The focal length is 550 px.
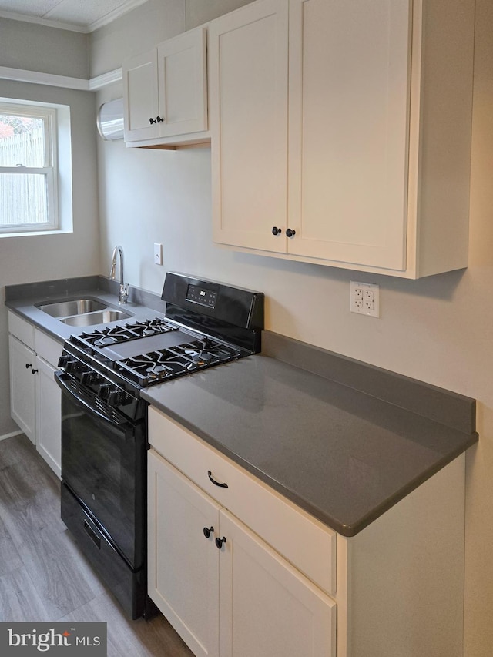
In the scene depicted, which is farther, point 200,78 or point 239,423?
point 200,78

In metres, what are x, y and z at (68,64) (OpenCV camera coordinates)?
(-1.03, -1.52, 3.19)

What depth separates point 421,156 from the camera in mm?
1321

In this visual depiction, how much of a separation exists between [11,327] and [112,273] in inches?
26.9

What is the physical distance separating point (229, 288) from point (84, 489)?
3.41ft

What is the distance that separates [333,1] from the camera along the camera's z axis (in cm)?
144

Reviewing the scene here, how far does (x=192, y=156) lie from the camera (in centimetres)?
257

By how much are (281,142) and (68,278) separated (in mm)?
2211

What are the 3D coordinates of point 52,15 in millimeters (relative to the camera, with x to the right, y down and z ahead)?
(-1040, -1678, 2967)

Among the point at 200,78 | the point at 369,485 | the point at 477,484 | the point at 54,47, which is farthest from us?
the point at 54,47

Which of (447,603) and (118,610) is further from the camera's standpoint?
(118,610)

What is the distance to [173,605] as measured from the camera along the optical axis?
1.85m

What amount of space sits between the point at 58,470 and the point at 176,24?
2.20 m

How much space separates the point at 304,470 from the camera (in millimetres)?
1357

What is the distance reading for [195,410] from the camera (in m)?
1.70

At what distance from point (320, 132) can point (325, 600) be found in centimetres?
119

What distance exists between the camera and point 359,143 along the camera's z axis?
56.5 inches

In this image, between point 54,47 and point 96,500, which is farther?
point 54,47

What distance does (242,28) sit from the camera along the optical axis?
175cm

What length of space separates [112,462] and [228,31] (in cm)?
155

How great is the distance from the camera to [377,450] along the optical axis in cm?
146

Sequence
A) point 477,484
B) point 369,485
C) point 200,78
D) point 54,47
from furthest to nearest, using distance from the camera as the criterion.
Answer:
point 54,47 → point 200,78 → point 477,484 → point 369,485

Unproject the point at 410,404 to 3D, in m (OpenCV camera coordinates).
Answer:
(0.51, 0.24, 1.71)
